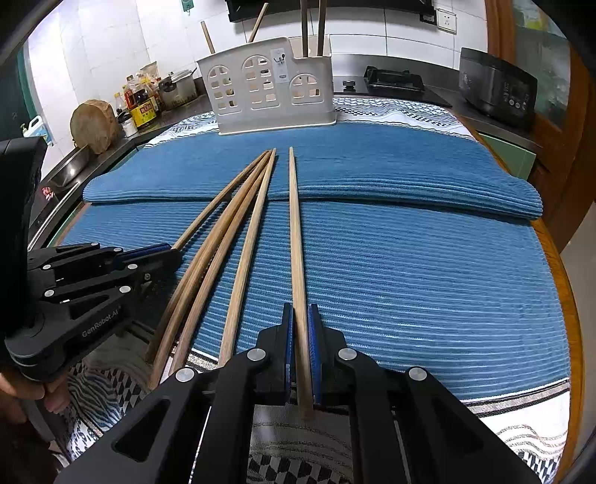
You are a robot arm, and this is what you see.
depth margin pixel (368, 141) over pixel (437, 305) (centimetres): 12.5
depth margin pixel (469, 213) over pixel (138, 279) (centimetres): 4.1
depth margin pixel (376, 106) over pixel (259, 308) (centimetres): 20.2
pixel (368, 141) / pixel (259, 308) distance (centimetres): 22.8
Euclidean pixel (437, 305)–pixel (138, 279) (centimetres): 18.7
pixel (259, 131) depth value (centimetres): 30.9
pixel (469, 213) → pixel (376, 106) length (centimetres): 29.3
